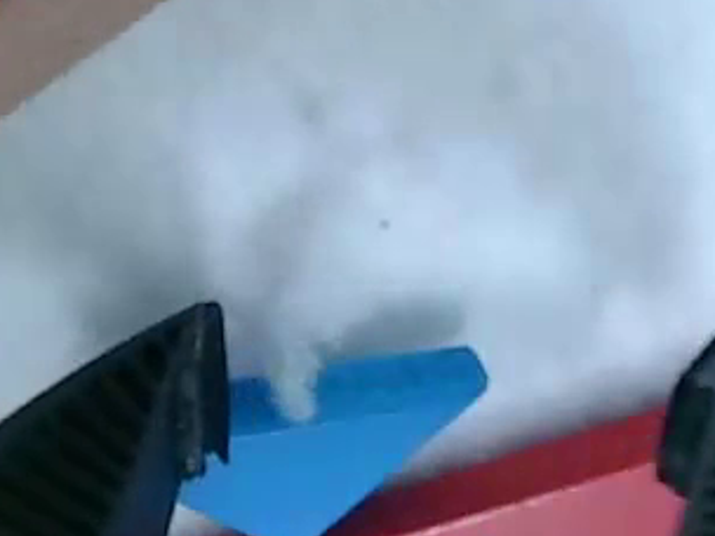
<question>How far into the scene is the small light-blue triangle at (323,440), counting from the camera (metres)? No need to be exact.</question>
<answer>Looks like 0.12 metres.</answer>
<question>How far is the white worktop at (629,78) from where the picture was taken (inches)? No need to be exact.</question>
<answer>That's 5 inches.</answer>
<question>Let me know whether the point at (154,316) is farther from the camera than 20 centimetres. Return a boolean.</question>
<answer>False</answer>
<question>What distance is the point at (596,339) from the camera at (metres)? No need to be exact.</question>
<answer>Depth: 0.14 metres.</answer>
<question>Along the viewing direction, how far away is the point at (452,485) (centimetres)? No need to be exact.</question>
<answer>The point at (452,485) sits about 14 centimetres away.</answer>
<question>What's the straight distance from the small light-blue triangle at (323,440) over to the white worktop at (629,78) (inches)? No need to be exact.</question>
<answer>My estimate is 2 inches.</answer>
